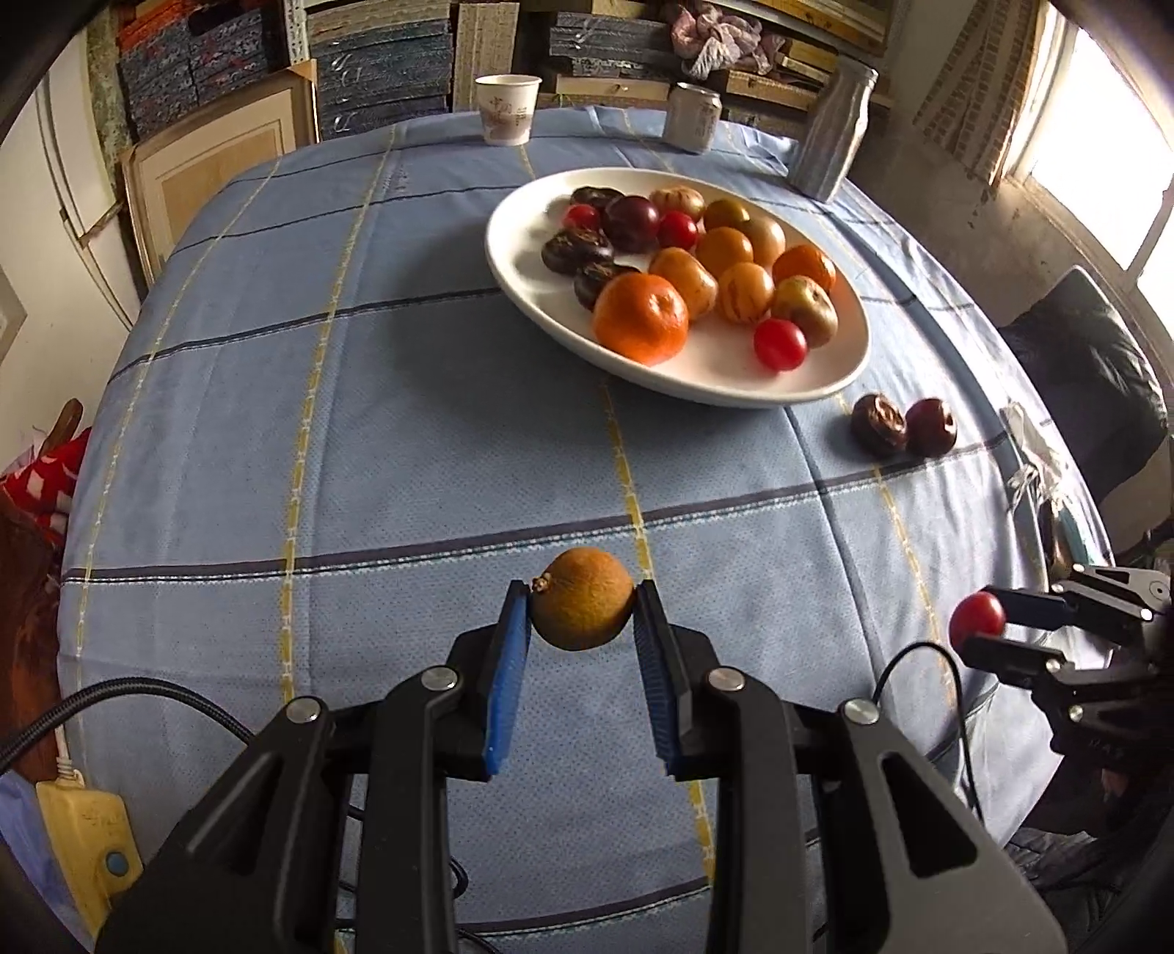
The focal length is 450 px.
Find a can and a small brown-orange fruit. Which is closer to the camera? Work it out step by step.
Can: pixel (694, 116), depth ≈ 39.4 cm
Small brown-orange fruit: pixel (582, 610), depth ≈ 11.0 cm
Depths: 11.0 < 39.4
Closer to the camera: small brown-orange fruit
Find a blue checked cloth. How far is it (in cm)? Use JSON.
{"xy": [367, 441], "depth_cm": 20.2}
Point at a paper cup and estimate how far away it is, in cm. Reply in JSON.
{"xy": [507, 111], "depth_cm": 36.1}
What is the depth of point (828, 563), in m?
0.197
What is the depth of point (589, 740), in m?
0.151
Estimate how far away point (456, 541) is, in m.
0.184
